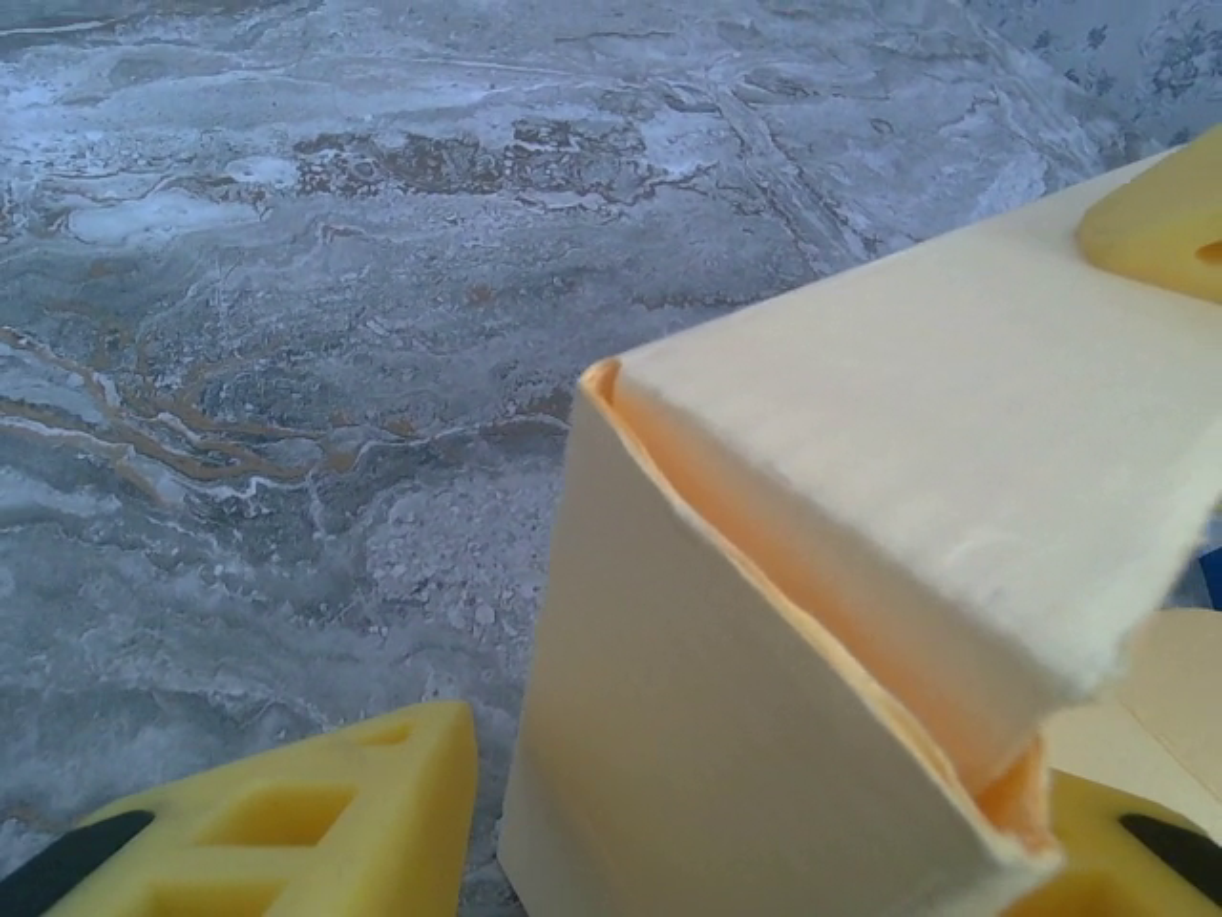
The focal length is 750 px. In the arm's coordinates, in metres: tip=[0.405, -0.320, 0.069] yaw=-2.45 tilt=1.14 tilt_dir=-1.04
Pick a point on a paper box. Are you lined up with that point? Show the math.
Paper box: at (898, 440)
Where the gripper would land, going straight down: (630, 741)
Gap right in the image ≈ 0.003 m
Gap up in the image ≈ 0.007 m
Image right, in the arm's axes = (cos(yaw), sin(yaw)) = (cos(-2.45), sin(-2.45)) = (-0.770, -0.638)
Image up, in the arm's axes = (-sin(yaw), cos(yaw)) = (0.638, -0.770)
Move = gap right × image right + gap up × image up = 0.003 × (-0.770, -0.638) + 0.007 × (0.638, -0.770) = (0.002, -0.007) m
Goal = tip + move = (0.405, -0.320) + (0.002, -0.007) = (0.407, -0.327) m
Length of the move = √(0.002² + (-0.007)²) = 0.007 m
Lined up (within 0.02 m)? 0.007 < 0.02, so yes
